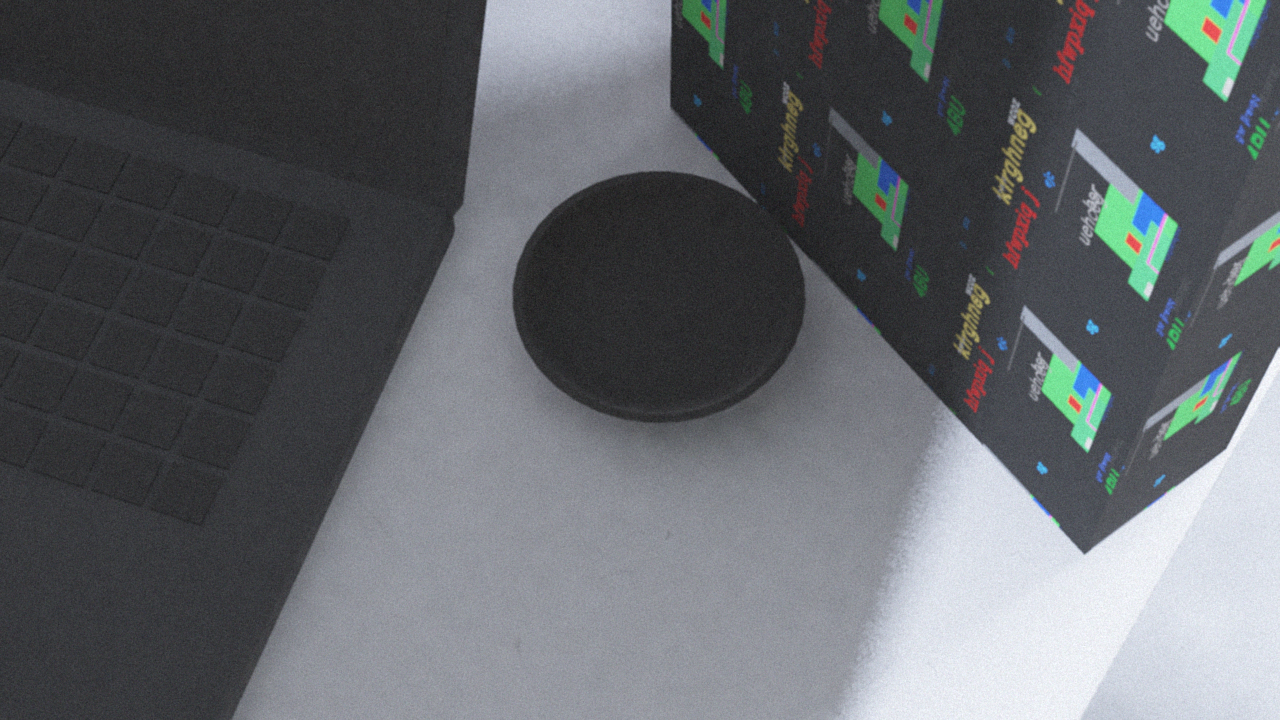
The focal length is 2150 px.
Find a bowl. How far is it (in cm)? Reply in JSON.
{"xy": [658, 296], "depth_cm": 66.9}
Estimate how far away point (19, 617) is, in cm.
60.9
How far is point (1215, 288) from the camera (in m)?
0.505
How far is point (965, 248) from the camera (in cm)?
58.5
